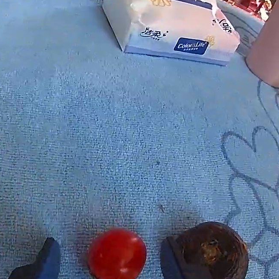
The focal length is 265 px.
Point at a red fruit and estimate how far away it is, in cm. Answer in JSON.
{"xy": [117, 258], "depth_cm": 11.0}
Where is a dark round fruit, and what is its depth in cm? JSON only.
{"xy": [216, 253], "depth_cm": 11.9}
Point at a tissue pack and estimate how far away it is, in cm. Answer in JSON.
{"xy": [168, 17], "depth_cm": 19.3}
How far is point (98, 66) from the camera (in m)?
0.194
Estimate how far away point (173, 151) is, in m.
0.170
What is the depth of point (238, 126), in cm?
20.1
